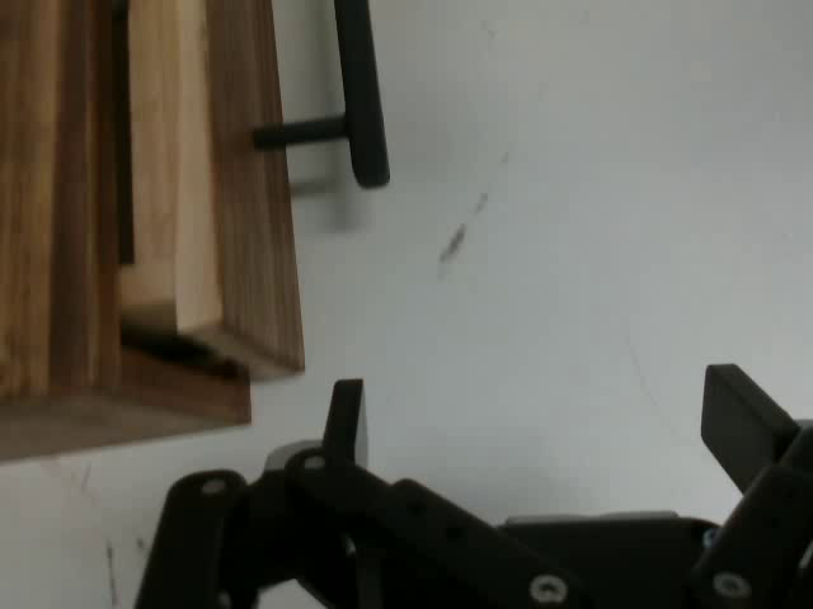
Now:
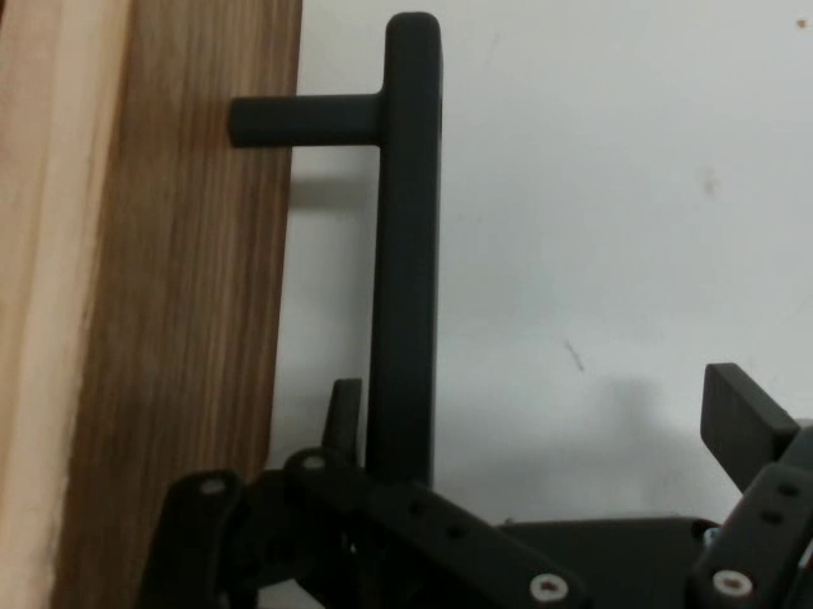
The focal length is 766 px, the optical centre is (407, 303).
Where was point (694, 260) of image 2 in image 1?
out of view
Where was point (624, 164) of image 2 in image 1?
out of view
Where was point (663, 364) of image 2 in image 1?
[537, 30]
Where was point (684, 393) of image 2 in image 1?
[550, 43]
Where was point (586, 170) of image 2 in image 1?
out of view
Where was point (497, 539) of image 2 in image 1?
on the gripper
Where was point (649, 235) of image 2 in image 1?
out of view
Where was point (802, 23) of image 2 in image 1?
out of view
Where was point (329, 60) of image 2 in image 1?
out of view
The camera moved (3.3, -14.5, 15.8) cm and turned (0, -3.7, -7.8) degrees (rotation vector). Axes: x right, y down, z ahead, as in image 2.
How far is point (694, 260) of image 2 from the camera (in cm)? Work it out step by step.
In image 1: out of view, so can't triangulate
Estimated depth ≈ 23.5 cm
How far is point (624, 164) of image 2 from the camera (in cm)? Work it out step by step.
In image 1: out of view, so can't triangulate
Estimated depth ≈ 24.7 cm
